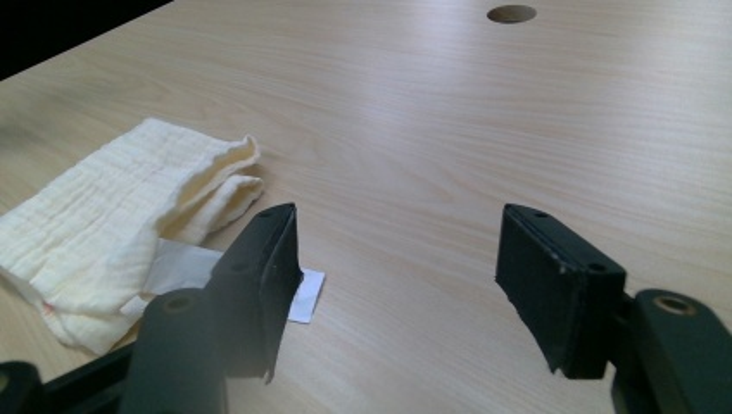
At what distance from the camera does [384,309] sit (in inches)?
7.15

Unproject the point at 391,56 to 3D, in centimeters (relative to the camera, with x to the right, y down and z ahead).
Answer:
(2.5, -14.7, 36.6)

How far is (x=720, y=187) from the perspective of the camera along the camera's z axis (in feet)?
0.659

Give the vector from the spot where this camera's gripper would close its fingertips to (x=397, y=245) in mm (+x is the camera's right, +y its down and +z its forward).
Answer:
(9, 15, 95)

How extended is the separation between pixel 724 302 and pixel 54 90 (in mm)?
620

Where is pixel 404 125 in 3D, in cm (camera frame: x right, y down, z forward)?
(3.0, -6.1, 28.4)

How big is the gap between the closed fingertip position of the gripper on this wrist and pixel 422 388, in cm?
8.2

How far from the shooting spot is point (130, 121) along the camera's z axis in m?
0.357

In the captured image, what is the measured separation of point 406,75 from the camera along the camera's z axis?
1.105ft

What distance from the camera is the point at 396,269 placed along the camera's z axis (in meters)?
0.196

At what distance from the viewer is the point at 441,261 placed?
19.6 centimetres

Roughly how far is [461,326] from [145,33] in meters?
0.592

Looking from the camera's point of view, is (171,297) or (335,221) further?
(335,221)

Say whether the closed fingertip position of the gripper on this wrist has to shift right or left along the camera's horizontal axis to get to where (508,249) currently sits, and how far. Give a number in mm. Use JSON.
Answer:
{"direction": "right", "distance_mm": 26}

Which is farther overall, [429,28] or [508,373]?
[429,28]

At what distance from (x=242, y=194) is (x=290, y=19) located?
0.330m

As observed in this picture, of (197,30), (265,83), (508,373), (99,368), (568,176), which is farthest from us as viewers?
(197,30)

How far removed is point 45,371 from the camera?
18.7 cm

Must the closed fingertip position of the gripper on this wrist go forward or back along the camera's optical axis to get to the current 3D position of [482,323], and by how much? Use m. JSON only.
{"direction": "forward", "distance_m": 0.057}

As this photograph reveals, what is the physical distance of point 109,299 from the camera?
18.7 centimetres

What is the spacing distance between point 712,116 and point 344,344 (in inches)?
10.69

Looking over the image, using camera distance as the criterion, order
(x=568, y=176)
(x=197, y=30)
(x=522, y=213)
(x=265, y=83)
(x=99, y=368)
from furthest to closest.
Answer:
(x=197, y=30), (x=265, y=83), (x=568, y=176), (x=522, y=213), (x=99, y=368)

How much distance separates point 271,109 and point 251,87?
2.24 inches

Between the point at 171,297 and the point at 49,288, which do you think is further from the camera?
the point at 49,288

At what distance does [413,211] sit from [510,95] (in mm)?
140

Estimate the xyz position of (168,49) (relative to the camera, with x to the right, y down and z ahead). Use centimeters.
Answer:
(-25.0, -20.0, 47.4)

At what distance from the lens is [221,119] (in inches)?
13.04
